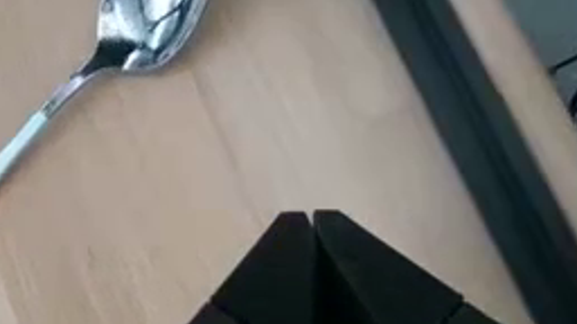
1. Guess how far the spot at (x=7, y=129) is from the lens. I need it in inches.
approx. 10.2 inches
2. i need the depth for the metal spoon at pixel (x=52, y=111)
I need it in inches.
approx. 9.8 inches
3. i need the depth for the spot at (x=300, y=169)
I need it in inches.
approx. 9.1 inches
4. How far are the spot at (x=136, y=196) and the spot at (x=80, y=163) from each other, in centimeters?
approx. 2.5 centimeters
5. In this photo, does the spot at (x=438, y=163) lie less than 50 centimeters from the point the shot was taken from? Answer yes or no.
yes
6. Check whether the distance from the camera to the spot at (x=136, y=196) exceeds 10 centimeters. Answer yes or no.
yes
